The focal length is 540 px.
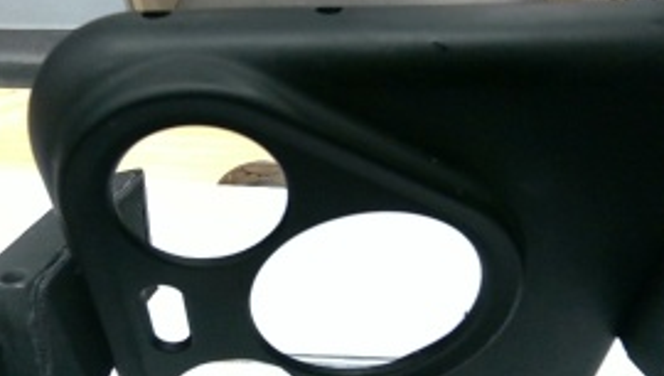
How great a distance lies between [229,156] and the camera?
29.0 centimetres

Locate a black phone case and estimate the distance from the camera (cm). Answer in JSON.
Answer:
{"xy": [375, 239], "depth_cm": 24.4}

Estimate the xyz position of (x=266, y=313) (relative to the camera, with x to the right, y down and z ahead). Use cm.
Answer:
(-2.7, 5.1, 21.9)

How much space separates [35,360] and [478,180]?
59 millimetres

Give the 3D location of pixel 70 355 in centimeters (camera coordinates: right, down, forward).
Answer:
(-3.6, 2.3, 7.2)

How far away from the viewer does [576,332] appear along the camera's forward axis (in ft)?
0.266

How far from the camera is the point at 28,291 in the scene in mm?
63

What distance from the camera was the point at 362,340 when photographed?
0.693 ft

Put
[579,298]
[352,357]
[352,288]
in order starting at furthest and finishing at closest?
[352,288] > [352,357] > [579,298]

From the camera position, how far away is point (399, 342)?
0.211m

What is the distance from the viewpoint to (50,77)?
57 mm

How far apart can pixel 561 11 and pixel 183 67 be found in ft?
0.139

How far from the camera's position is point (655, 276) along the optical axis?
3.06 inches

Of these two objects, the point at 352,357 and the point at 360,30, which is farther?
the point at 352,357

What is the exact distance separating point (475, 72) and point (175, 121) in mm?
33

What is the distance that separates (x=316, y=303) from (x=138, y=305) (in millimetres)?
155

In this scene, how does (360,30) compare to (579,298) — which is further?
(579,298)

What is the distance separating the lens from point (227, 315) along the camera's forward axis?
0.073 meters
